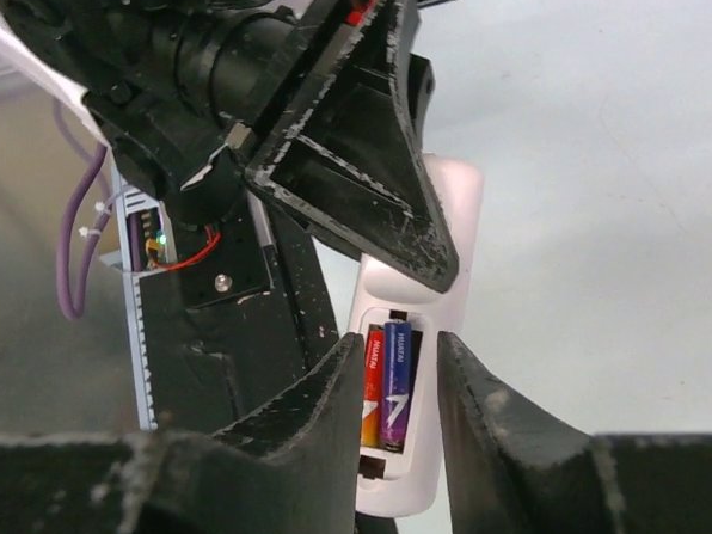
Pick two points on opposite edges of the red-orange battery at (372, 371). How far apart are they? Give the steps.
Actual span ≈ 4.5 cm
Opposite edges: (368, 446), (376, 327)
Apparent span = √((376 - 368)² + (446 - 327)²) = 119 px
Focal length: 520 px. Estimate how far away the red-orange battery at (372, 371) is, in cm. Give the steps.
Distance = focal length · actual span / apparent span = 520 · 4.5 / 119 = 19.7 cm
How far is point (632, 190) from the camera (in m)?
0.465
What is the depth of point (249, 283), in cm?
42.5
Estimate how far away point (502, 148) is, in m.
0.490
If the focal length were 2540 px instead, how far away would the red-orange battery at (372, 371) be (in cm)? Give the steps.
Distance = focal length · actual span / apparent span = 2540 · 4.5 / 119 = 96.1 cm
